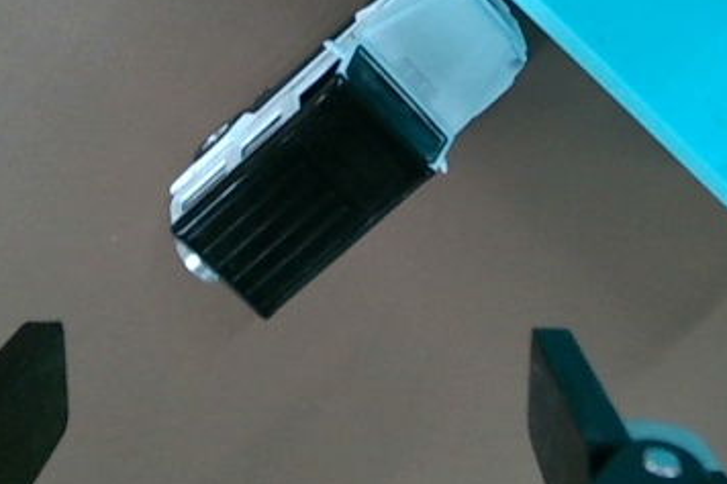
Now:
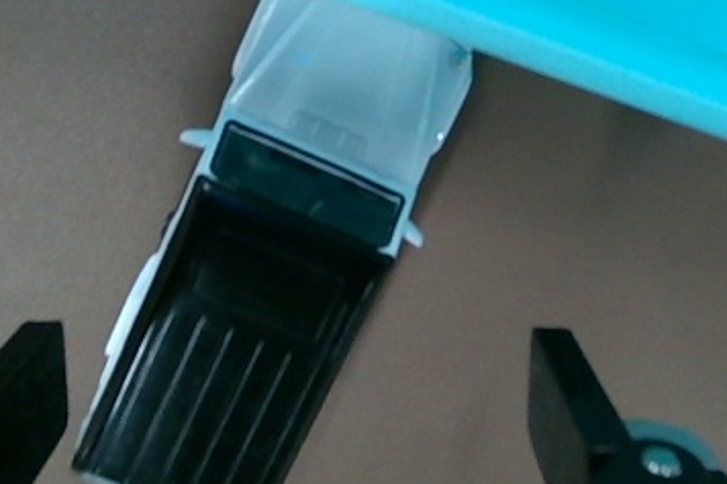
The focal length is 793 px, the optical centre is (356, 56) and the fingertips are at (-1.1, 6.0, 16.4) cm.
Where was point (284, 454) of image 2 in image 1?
[313, 269]
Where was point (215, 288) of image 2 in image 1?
[318, 147]
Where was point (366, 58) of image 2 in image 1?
[460, 40]
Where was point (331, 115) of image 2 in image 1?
[423, 68]
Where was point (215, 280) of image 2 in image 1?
[320, 142]
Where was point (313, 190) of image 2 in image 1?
[396, 111]
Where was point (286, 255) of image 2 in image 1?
[372, 144]
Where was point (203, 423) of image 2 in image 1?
[271, 231]
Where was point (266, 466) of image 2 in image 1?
[300, 272]
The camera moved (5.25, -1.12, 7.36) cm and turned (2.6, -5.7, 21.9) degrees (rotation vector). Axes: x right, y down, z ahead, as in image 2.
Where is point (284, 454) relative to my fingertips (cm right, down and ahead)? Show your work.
Match in image 1: (313, 269)
Lens distortion: small
Corrected for the turn = (313, 269) rotated by (-2.6, 5.7, -21.9) degrees = (481, 294)
Parallax in x = 481 - 284 = 197 px
Pixels from centre = 481 - 356 = 125 px
Depth = (focal length * move right - pixels from centre * move ahead) / parallax = (793 * 5.25 - 125 * 7.36) / 197 = (4163.25 - 920) / 197 = 3243.25 / 197 = 16.5 cm
Right of the camera = (x - centre x) * depth / focal length = (284 - 356) * 16.5 / 793 = -1.5 cm
Down from the camera = (y - centre y) * depth / focal length = (454 - 56) * 16.5 / 793 = 8.3 cm
Offset = (right, down, depth) - fingertips = (-1.5, 8.3, 16.5) - (-1.1, 6.0, 16.4) = (-0.4, 2.3, 0.1) cm
If I closed now, would that point be between the fingertips? no
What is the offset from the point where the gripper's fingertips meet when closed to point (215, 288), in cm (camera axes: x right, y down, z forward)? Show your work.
Match in image 1: (318, 147)
Lens distortion: small
Corrected for the turn = (318, 147) rotated by (-2.6, 5.7, -21.9) degrees = (439, 176)
Parallax in x = 439 - 215 = 224 px
Pixels from centre = 439 - 356 = 83 px
Depth = (focal length * move right - pixels from centre * move ahead) / parallax = (793 * 5.25 - 83 * 7.36) / 224 = (4163.25 - 610.88) / 224 = 3552.37 / 224 = 15.9 cm
Right of the camera = (x - centre x) * depth / focal length = (215 - 356) * 15.9 / 793 = -2.8 cm
Down from the camera = (y - centre y) * depth / focal length = (288 - 56) * 15.9 / 793 = 4.7 cm
Offset = (right, down, depth) - fingertips = (-2.8, 4.7, 15.9) - (-1.1, 6.0, 16.4) = (-1.7, -1.3, -0.5) cm
If I closed now, would that point be between the fingertips? maybe
